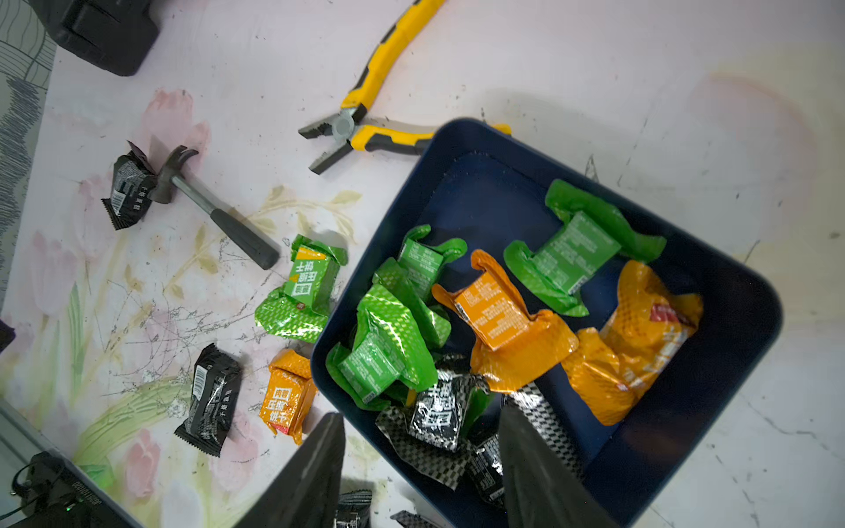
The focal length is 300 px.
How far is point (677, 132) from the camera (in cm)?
18.8
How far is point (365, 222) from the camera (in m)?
0.251
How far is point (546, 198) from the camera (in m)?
0.190
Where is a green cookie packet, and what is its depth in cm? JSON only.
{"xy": [292, 314], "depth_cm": 24.3}
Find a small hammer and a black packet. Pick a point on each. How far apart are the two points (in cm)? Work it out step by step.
Small hammer: pixel (251, 243), depth ≈ 27.1 cm
Black packet: pixel (207, 426), depth ≈ 26.9 cm
Difference in the image plane ≈ 16.0 cm
Depth difference = 27.1 - 26.9 = 0.2 cm
Straight-line distance = √(difference in the image plane² + depth difference²) = √(16.0² + 0.2²) = 16.0 cm
